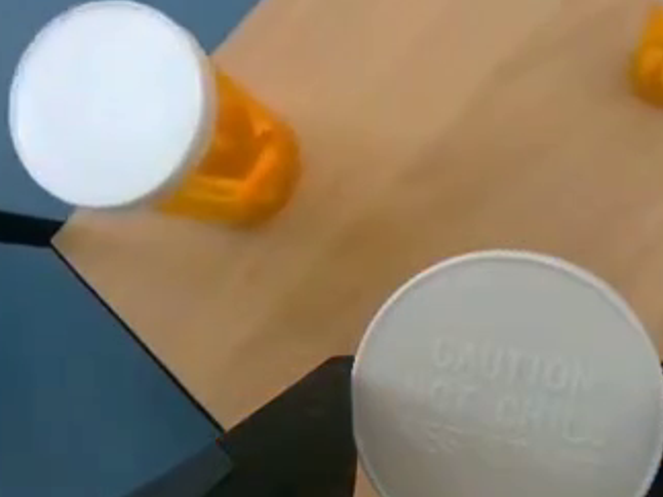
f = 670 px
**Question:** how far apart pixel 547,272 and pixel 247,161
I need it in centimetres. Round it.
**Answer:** 11 cm

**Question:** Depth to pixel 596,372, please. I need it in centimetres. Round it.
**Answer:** 8 cm

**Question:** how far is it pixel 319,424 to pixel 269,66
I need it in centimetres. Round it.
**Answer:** 16 cm

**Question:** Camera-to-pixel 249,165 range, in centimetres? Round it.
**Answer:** 19 cm

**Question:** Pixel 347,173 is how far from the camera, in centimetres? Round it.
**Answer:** 21 cm

